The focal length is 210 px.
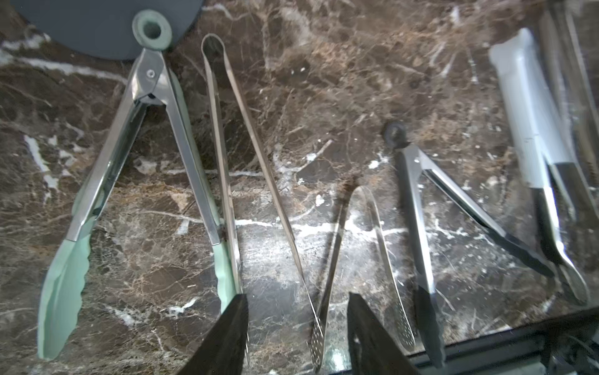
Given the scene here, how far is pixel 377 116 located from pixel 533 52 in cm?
14.8

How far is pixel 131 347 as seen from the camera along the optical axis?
7.55 inches

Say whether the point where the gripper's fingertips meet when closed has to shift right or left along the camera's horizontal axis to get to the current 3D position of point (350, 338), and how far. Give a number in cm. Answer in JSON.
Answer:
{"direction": "right", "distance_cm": 2.3}

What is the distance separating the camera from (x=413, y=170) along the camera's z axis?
193 mm

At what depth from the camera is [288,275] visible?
8.14 inches

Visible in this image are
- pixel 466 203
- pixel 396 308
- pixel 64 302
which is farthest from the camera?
pixel 396 308

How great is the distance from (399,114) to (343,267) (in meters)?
0.153

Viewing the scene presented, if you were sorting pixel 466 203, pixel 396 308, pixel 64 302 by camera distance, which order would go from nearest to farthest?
pixel 64 302 < pixel 466 203 < pixel 396 308

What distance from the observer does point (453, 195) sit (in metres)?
0.207

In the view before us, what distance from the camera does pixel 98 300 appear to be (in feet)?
0.592

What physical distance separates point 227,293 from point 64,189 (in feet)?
0.489

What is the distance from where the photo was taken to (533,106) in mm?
197

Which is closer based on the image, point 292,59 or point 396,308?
point 292,59

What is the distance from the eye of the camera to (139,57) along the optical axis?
14.2 centimetres

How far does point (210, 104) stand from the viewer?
0.535 feet

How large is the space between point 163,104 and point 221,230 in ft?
0.319

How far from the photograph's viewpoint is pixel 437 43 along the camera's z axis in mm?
196

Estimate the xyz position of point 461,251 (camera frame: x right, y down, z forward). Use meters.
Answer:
(0.189, 0.069, 0.240)

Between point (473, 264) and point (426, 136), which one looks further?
point (473, 264)

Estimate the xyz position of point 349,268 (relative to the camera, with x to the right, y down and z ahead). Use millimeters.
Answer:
(55, 79, 218)

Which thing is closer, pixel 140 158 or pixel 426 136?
pixel 140 158

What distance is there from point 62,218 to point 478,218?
377mm

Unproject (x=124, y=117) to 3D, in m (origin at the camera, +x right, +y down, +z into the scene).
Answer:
(-0.120, -0.045, 0.145)

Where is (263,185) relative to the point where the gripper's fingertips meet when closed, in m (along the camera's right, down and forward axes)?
(-0.030, -0.052, 0.093)

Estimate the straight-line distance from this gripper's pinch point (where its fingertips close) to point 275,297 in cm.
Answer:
12.7

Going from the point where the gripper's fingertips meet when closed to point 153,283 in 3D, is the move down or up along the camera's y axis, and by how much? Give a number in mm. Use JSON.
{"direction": "down", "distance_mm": 30}

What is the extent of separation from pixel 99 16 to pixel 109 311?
8.62 inches
